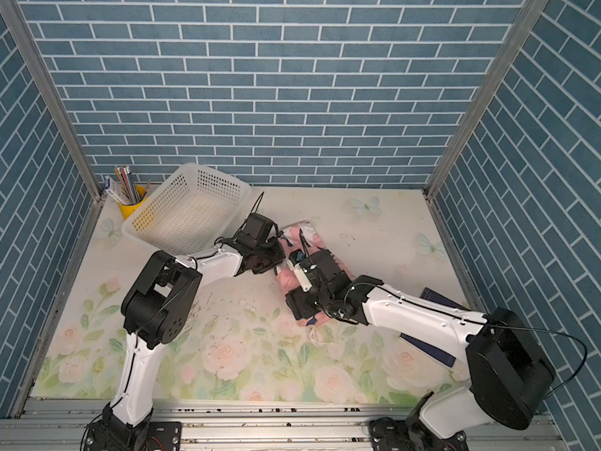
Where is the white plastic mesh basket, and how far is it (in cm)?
(196, 211), 116.8 cm
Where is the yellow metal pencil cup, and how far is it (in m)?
(126, 212), 1.059 m
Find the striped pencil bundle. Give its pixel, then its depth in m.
(133, 194), 1.070 m
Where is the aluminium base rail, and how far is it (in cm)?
(322, 436), 76.6 cm
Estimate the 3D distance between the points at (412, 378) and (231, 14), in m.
0.968
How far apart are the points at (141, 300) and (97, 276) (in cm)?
51.7
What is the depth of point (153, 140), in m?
1.111
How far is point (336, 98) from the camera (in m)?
0.990
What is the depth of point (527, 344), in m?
0.460
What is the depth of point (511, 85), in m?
0.899
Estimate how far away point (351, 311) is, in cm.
62.8
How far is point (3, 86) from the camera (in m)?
0.808
